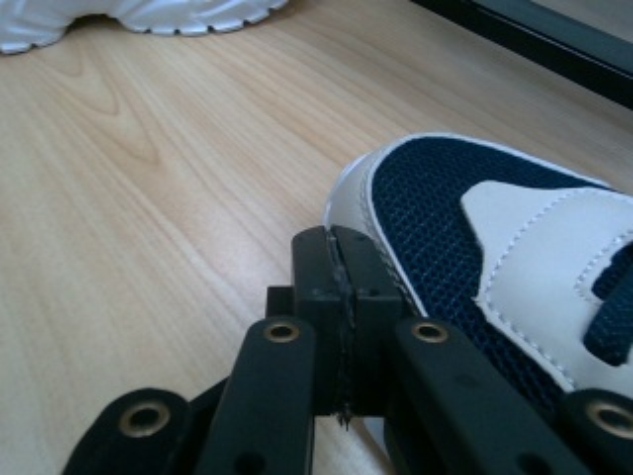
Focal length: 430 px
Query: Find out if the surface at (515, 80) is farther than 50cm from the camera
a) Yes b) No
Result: b)
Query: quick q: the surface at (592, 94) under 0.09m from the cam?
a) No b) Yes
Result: a)
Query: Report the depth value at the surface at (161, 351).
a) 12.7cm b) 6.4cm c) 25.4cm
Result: a)
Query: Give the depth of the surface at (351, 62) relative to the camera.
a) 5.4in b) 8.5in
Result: b)
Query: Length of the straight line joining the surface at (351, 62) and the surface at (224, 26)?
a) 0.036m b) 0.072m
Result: b)
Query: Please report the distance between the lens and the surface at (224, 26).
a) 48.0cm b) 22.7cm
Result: b)
